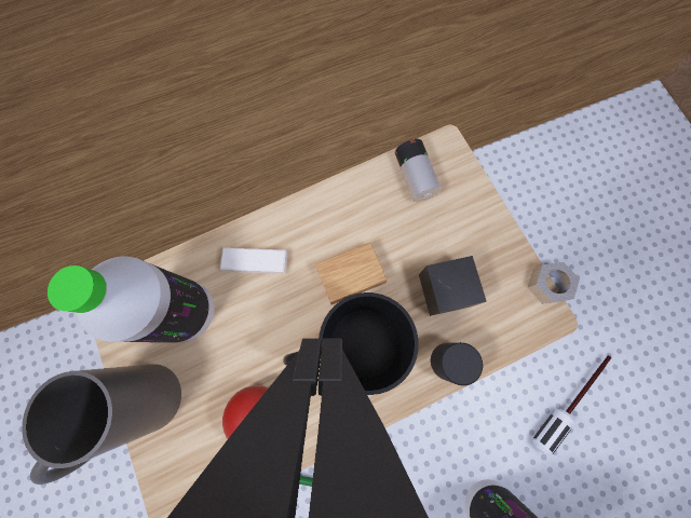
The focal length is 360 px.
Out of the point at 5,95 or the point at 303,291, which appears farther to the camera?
the point at 5,95

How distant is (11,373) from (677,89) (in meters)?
0.851

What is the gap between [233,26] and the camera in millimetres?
1595

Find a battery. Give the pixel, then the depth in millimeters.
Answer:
(418, 171), 389 millimeters

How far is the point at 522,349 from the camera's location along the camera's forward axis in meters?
0.374

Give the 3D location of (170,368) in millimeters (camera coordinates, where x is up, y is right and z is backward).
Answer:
(-114, -183, -379)

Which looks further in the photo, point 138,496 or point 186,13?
point 186,13

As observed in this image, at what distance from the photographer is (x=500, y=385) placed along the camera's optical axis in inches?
14.50

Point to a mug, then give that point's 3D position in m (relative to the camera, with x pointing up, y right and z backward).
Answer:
(373, 339), at (-0.083, 0.028, -0.377)

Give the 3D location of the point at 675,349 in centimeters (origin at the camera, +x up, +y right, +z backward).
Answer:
(-9.2, 33.7, -37.2)

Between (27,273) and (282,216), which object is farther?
(27,273)

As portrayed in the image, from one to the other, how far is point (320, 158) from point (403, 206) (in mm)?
1089

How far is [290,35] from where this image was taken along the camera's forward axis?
157.6 cm

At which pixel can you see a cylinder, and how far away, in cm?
(457,363), 32.6 cm

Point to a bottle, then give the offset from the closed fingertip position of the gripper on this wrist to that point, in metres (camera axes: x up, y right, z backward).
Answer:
(133, 301), offset (0.009, -0.145, -0.096)

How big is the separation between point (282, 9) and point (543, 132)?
1600mm

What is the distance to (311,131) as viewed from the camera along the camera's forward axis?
1464 mm

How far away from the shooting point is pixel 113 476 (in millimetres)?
359

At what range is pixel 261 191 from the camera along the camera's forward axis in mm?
1409

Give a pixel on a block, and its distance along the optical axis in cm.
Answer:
(351, 273), 37.5 cm

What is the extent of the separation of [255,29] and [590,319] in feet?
5.693

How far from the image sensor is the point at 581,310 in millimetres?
384
